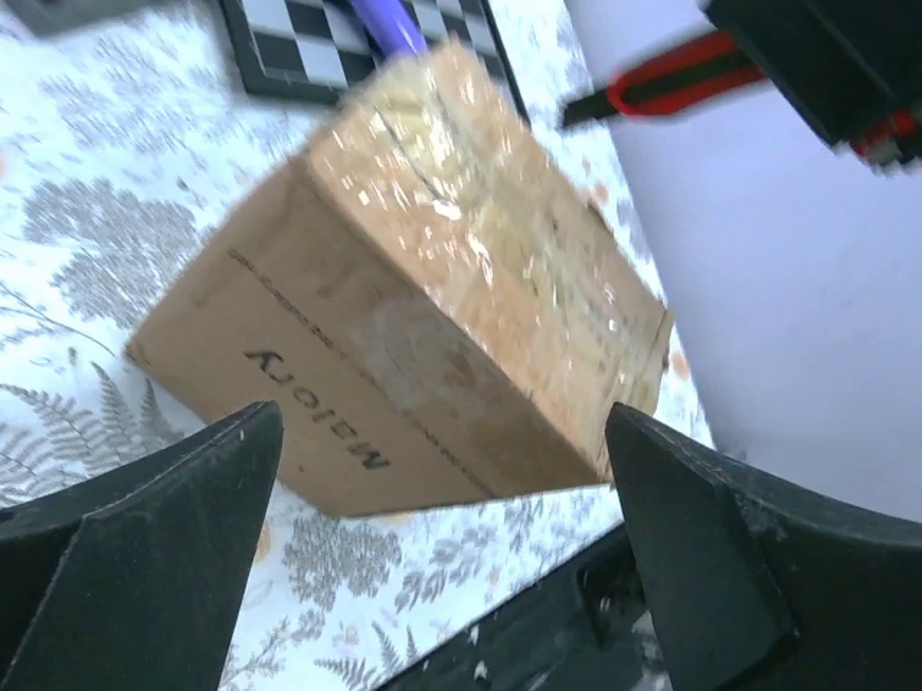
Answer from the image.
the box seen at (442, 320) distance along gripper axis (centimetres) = 4.0
